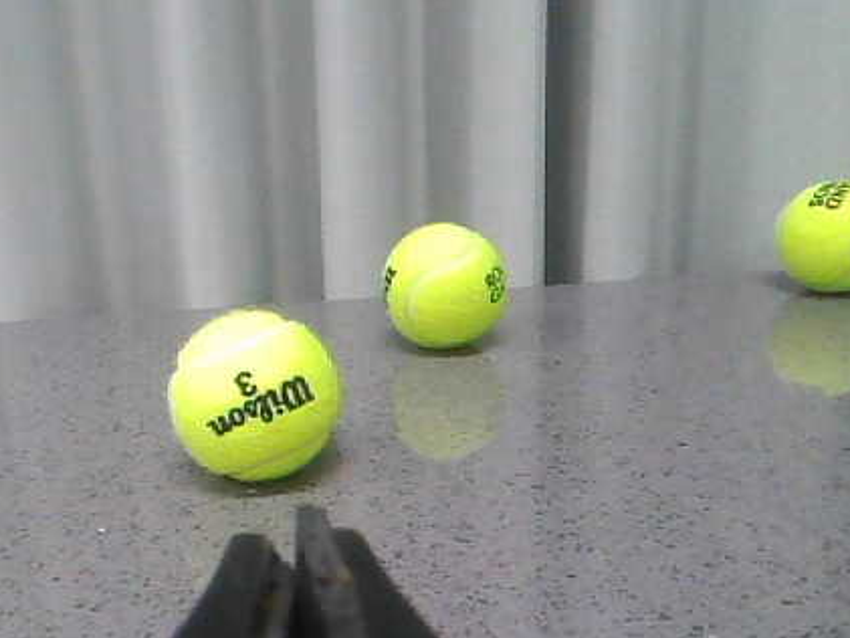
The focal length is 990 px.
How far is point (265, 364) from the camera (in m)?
0.368
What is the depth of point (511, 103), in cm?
63.2
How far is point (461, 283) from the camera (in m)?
0.519
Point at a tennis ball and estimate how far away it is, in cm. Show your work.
Position in the image: (255, 390)
Opposite edges: (229, 475), (279, 315)
Size in the image = √((279 − 229)² + (475 − 315)²) = 168 px
Actual size ≈ 6.5 cm
Distance = focal length × actual size ÷ size in the image = 990 × 6.5 ÷ 168 = 38.3 cm
